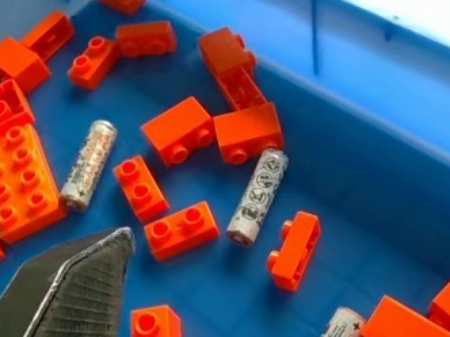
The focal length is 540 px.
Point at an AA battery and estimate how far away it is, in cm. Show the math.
Position in the image: (258, 198)
Edges: (237, 242), (279, 150)
Span in the image = √((279 - 237)² + (242 - 150)²) = 101 px
Real span ≈ 4.7 cm
Depth = focal length × real span / span in the image = 540 × 4.7 / 101 = 25.1 cm
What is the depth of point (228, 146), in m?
0.247
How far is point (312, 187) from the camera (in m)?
0.242
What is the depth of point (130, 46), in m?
0.291
